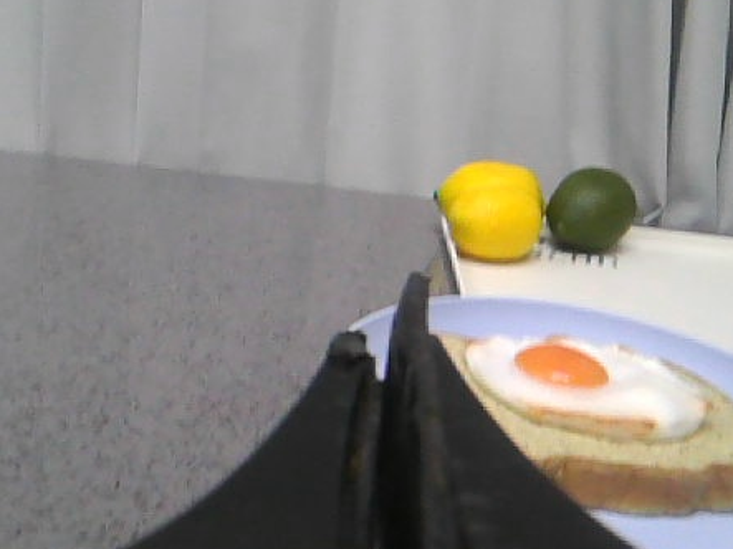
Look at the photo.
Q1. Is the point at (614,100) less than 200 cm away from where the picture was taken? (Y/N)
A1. Y.

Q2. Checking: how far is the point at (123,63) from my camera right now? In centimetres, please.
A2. The point at (123,63) sits about 76.2 cm away.

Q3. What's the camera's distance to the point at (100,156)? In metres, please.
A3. About 0.795 m.

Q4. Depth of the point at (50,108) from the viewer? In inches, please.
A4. Looks like 30.7 in.

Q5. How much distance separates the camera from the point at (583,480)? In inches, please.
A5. 12.3 in or so.

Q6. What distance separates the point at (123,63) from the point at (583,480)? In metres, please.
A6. approx 0.612 m

